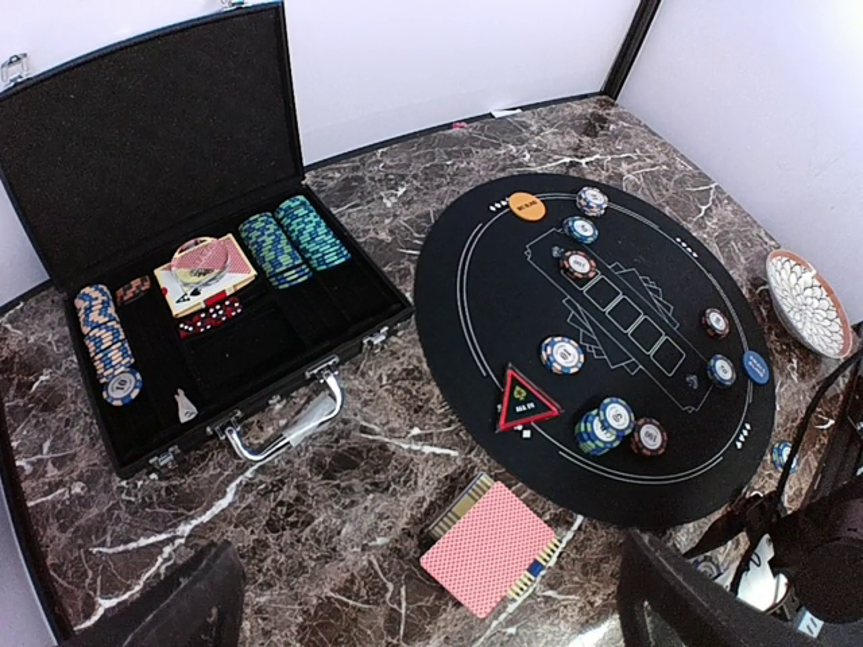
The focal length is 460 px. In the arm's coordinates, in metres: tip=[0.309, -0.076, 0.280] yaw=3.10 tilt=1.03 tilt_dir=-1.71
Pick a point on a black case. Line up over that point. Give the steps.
Black case: at (149, 144)
Where the gripper would land: (371, 595)
Error right in the picture ~ -0.237 m
Error up in the picture ~ 0.333 m
Picture right, in the arm's axes = (cos(yaw), sin(yaw)) = (cos(3.10), sin(3.10)) = (-0.999, 0.042)
Picture up, in the arm's axes = (-sin(yaw), cos(yaw)) = (-0.042, -0.999)
Move = error right * picture right + error up * picture up = -0.237 * (-0.999, 0.042) + 0.333 * (-0.042, -0.999) = (0.223, -0.343) m
New position = tip + move = (0.309, -0.076) + (0.223, -0.343) = (0.532, -0.419) m
Length of the move = sqrt(0.223**2 + (-0.343)**2) = 0.409 m
Lined up before moving (within 0.02 m)? 0.409 >= 0.02, so no
